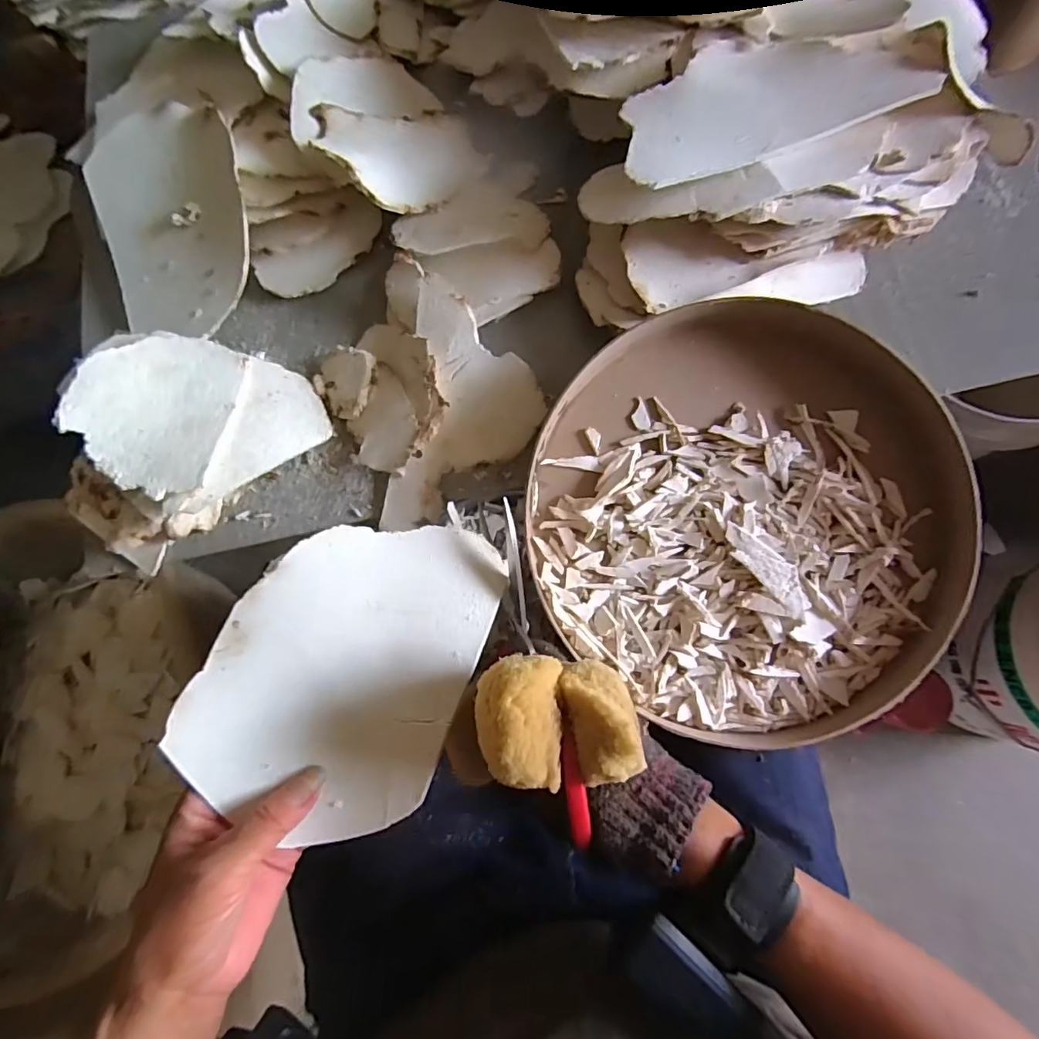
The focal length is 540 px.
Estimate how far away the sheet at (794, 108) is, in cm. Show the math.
Edges: (639, 184), (934, 71)
Physical size ≈ 22.1 cm
Apparent size = √((934 − 639)² + (184 − 71)²) = 316 px
Depth = focal length × physical size ÷ apparent size = 540 × 22.1 ÷ 316 = 37.8 cm
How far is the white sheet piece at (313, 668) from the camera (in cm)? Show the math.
Edges: (416, 527), (290, 848)
Physical size ≈ 18.8 cm
Apparent size = √((416 − 290)² + (848 − 527)²) = 345 px
Depth = focal length × physical size ÷ apparent size = 540 × 18.8 ÷ 345 = 29.4 cm
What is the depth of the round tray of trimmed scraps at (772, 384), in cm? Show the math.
Edges: (525, 524), (981, 524)
Physical size ≈ 32.3 cm
Apparent size = 981 − 525 = 456 px
Depth = focal length × physical size ÷ apparent size = 540 × 32.3 ÷ 456 = 38.2 cm
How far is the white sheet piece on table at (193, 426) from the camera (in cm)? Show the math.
Edges: (83, 358), (328, 440)
Physical size ≈ 19.7 cm
Apparent size = √((328 − 83)² + (440 − 358)²) = 258 px
Depth = focal length × physical size ÷ apparent size = 540 × 19.7 ÷ 258 = 41.2 cm
